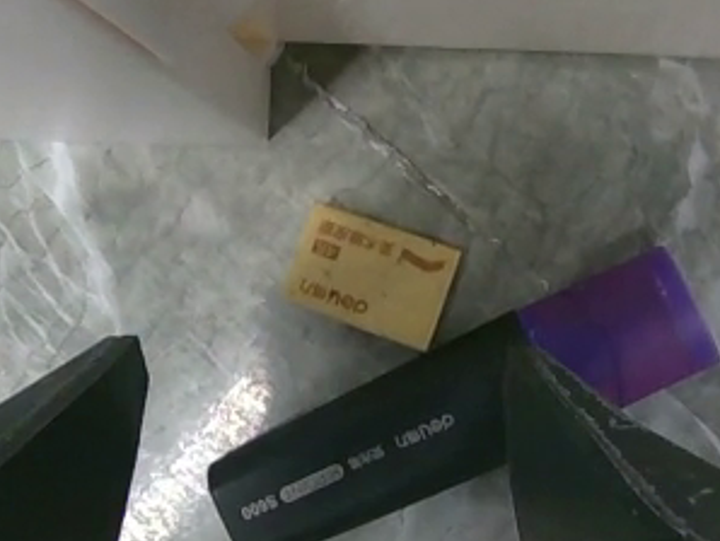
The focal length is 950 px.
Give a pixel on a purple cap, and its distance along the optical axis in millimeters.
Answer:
(629,327), 183 millimeters

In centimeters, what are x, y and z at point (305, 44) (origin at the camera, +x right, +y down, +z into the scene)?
(-1.2, -5.0, 20.7)

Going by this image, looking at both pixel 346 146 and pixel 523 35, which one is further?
pixel 346 146

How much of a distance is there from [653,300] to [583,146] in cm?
3.8

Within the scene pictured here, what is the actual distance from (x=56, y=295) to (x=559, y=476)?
0.138 m

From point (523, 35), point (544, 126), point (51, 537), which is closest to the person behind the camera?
point (51, 537)

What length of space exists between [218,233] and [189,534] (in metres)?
0.067

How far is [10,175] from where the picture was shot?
0.703 ft

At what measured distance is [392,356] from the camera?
8.05 inches

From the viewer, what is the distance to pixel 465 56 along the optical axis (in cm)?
20.4

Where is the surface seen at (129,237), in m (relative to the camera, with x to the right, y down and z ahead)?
(-0.051, -0.007, 0.211)

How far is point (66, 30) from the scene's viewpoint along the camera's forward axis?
0.110 metres

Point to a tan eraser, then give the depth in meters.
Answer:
(368, 274), 0.193 meters

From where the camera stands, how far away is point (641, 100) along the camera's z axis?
0.199 m

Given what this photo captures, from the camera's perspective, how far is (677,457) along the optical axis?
98 millimetres

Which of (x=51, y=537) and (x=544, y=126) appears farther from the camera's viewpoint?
(x=544, y=126)

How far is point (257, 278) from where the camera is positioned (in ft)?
0.682

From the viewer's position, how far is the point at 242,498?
196 mm

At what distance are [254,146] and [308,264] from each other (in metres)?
0.032
